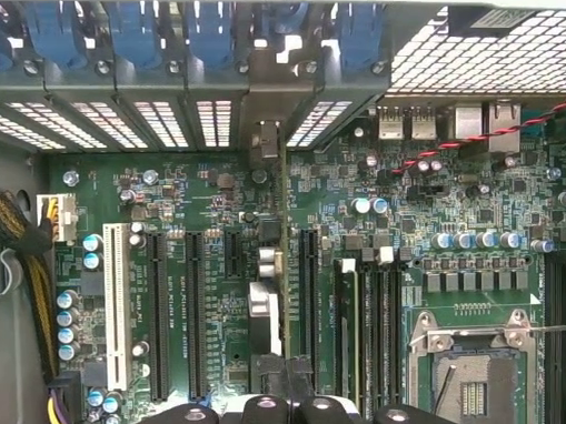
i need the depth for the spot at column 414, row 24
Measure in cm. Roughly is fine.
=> 13 centimetres
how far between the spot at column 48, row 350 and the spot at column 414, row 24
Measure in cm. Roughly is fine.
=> 22 centimetres
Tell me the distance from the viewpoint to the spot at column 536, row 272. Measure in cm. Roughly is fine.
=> 26 centimetres
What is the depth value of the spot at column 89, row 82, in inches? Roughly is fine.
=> 5 inches
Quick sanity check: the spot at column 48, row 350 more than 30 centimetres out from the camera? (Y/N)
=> N
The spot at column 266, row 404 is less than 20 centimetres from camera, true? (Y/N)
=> Y
